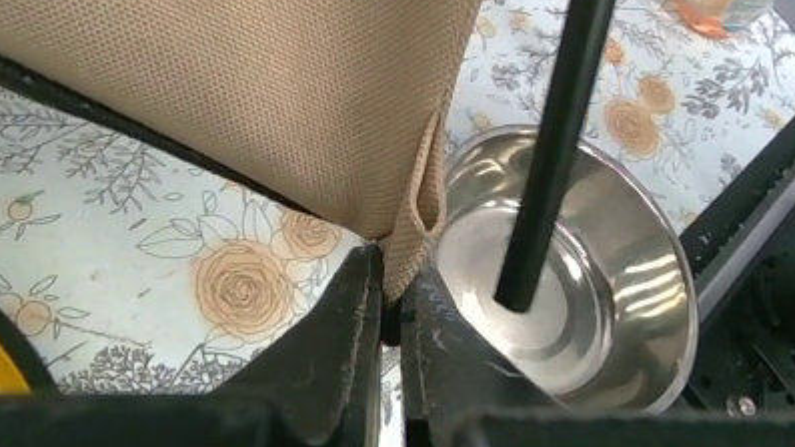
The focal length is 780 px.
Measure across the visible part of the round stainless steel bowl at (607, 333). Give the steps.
Physical size ≈ 13.8 cm
Edge pixels: (455, 153), (684, 383)
Size in the image = √((684 - 455)² + (383 - 153)²) = 325 px
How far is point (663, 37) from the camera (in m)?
0.521
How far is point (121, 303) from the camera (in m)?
0.287
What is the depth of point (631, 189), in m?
0.376
